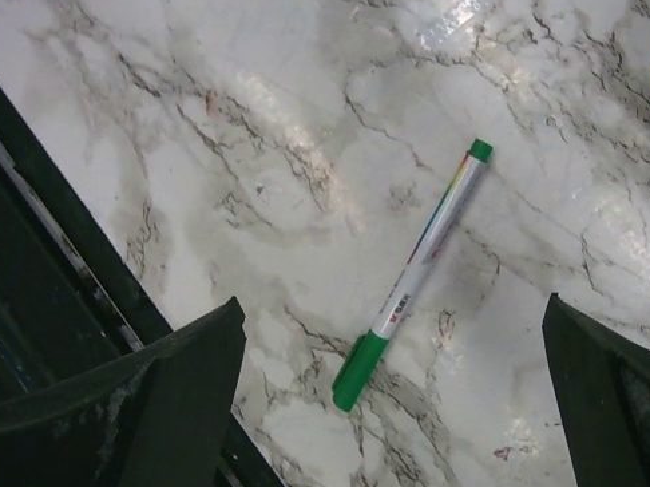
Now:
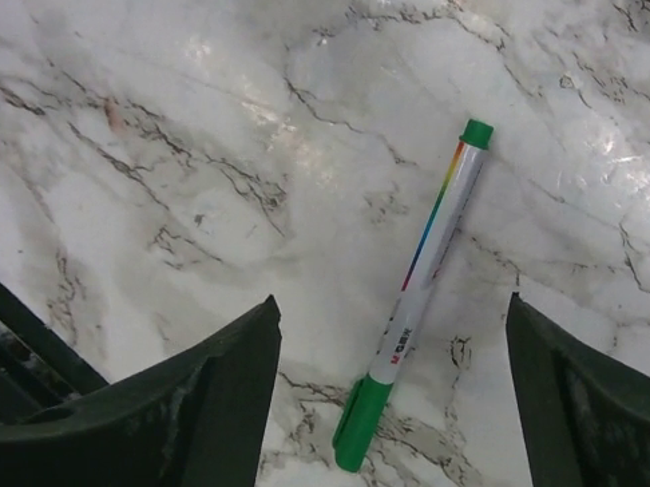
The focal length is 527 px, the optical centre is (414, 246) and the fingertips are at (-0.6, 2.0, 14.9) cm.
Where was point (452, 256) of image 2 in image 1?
[449, 243]
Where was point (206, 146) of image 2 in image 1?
[276, 135]
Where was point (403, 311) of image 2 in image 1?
[405, 280]
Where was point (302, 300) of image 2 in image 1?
[328, 264]
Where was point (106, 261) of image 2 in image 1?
[180, 214]
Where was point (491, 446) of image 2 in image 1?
[460, 407]
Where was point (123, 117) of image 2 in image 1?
[218, 105]
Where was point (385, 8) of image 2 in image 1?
[426, 52]
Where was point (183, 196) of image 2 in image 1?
[251, 170]
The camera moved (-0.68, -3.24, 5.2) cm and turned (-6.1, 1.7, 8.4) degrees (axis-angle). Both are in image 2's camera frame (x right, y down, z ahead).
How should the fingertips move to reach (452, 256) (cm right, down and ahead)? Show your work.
Match in image 1: (449, 243)
Lens distortion: small
With the camera's turn undone = (449, 243) rotated by (6.1, -1.7, -8.4) degrees = (429, 183)
Disparity in y = 183 − 256 = -73 px
Pixels from centre = 183 − 246 = -63 px
Depth = (focal length × move down − pixels from centre × move ahead) ÷ disparity = (527 × (-3.24) − (-63) × 5.2) ÷ (-73) = (-1707.48 − (-327.6)) ÷ (-73) = -1379.88 ÷ (-73) = 18.9 cm
Right of the camera = (x − centre x) × depth ÷ focal length = (452 − 414) × 18.9 ÷ 527 = 1.4 cm
Down from the camera = (y − centre y) × depth ÷ focal length = (256 − 246) × 18.9 ÷ 527 = 0.4 cm
From the fingertips = (right, down, depth) − fingertips = (1.4, 0.4, 18.9) − (-0.6, 2.0, 14.9) = (2.0, -1.6, 4.0) cm
Would the fingertips close on that exact spot? no
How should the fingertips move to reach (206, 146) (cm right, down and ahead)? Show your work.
Match in image 1: (276, 135)
Lens distortion: small
With the camera's turn undone = (276, 135) rotated by (6.1, -1.7, -8.4) degrees = (236, 97)
Disparity in y = 97 − 146 = -49 px
Pixels from centre = 97 − 246 = -149 px
Depth = (focal length × move down − pixels from centre × move ahead) ÷ disparity = (527 × (-3.24) − (-149) × 5.2) ÷ (-49) = (-1707.48 − (-774.8)) ÷ (-49) = -932.68 ÷ (-49) = 19.0 cm
Right of the camera = (x − centre x) × depth ÷ focal length = (206 − 414) × 19.0 ÷ 527 = -7.5 cm
Down from the camera = (y − centre y) × depth ÷ focal length = (146 − 246) × 19.0 ÷ 527 = -3.6 cm
From the fingertips = (right, down, depth) − fingertips = (-7.5, -3.6, 19.0) − (-0.6, 2.0, 14.9) = (-6.9, -5.6, 4.1) cm
Would the fingertips close on that exact spot? no
